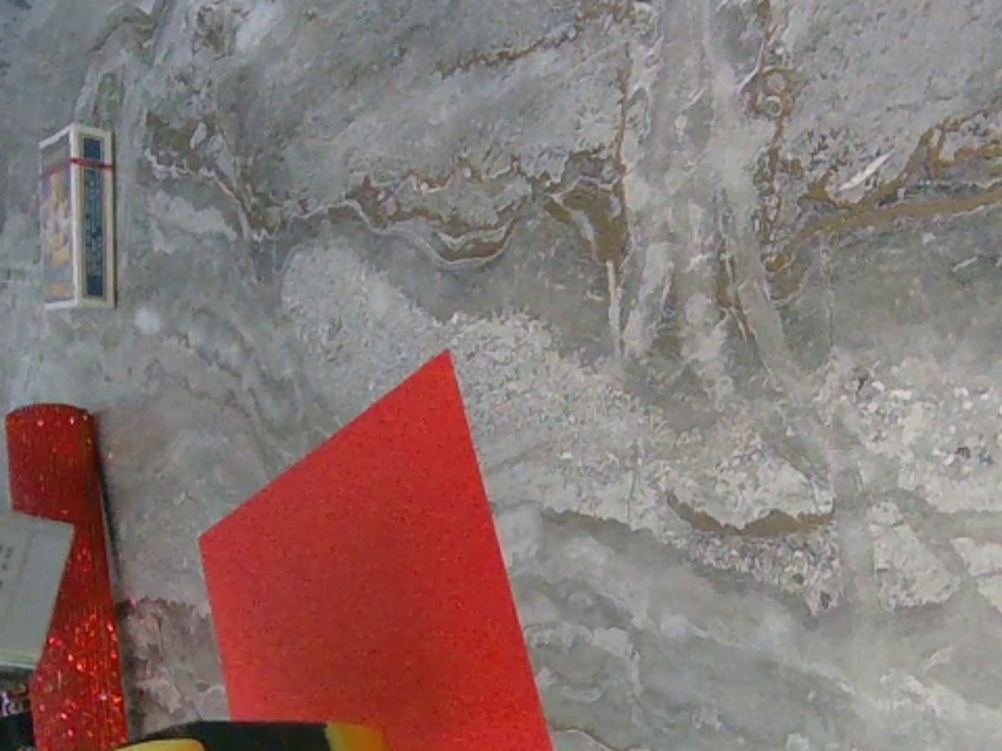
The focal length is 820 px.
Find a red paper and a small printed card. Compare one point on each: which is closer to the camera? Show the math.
Red paper: at (360, 593), depth ≈ 26.6 cm
Small printed card: at (76, 199), depth ≈ 40.1 cm
Depths: 26.6 < 40.1
Answer: red paper
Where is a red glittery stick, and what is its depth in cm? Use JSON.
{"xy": [49, 436], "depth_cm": 42.0}
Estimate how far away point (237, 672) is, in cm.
33.6
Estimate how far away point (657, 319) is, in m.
0.184
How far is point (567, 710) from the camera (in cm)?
20.9
